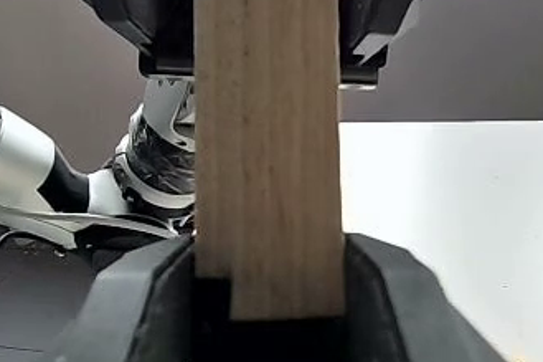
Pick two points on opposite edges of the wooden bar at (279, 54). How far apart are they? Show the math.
Actual span ≈ 2.9 cm
Edge pixels: (195, 54), (337, 54)
Span in pixels = 337 − 195 = 142 px
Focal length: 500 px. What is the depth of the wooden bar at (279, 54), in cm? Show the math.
Depth = focal length × actual span / span in pixels = 500 × 2.9 / 142 = 10.2 cm
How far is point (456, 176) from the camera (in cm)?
66.9
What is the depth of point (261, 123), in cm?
10.1
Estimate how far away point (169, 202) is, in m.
0.39
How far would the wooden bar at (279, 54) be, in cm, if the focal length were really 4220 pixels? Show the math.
Depth = focal length × actual span / span in pixels = 4220 × 2.9 / 142 = 86.2 cm
